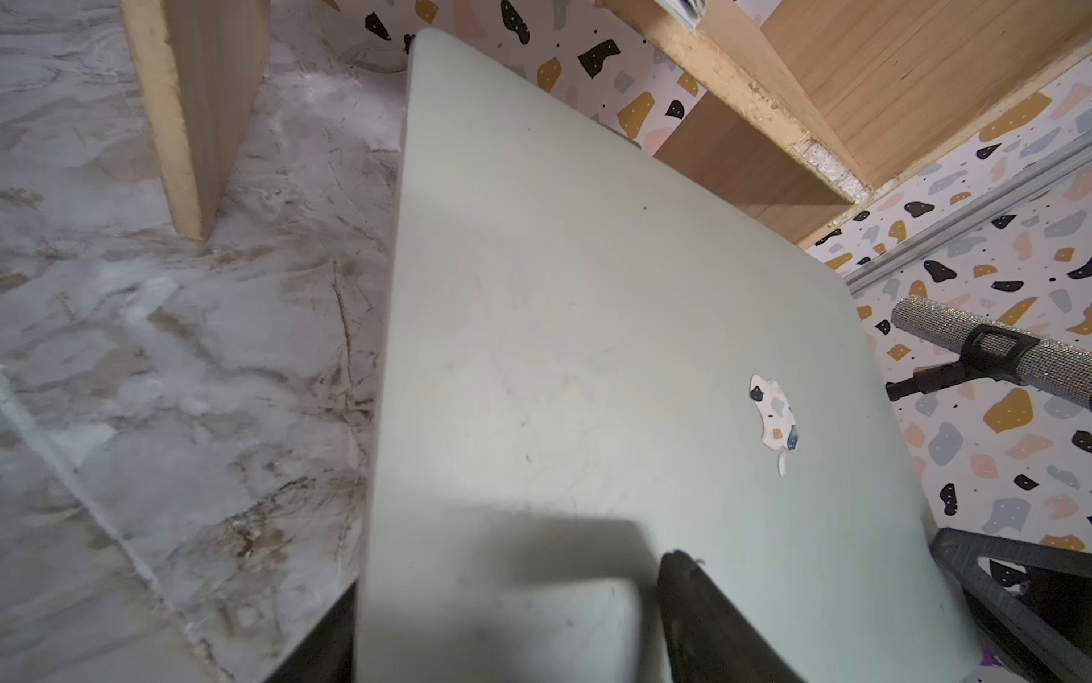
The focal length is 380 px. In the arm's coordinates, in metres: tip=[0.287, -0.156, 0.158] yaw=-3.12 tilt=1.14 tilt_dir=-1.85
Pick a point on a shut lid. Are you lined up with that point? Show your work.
Shut lid: at (561, 356)
Where the gripper would land, going straight down: (540, 574)
Gap right in the picture ≈ -0.009 m, ignoring height (the point only appears right of the landing spot because of the viewpoint)
Gap up in the picture ≈ 0.043 m
Picture right, in the arm's axes = (cos(yaw), sin(yaw)) = (cos(-3.12), sin(-3.12)) = (-1.000, -0.022)
Picture up, in the arm's axes = (-sin(yaw), cos(yaw)) = (0.022, -1.000)
Move = gap right × picture right + gap up × picture up = -0.009 × (-1.000, -0.022) + 0.043 × (0.022, -1.000) = (0.010, -0.043) m
Goal = tip + move = (0.287, -0.156) + (0.010, -0.043) = (0.297, -0.199) m
Length of the move = √(0.010² + (-0.043)²) = 0.044 m
Lined up (within 0.02 m)? 0.044 ≥ 0.02, so no
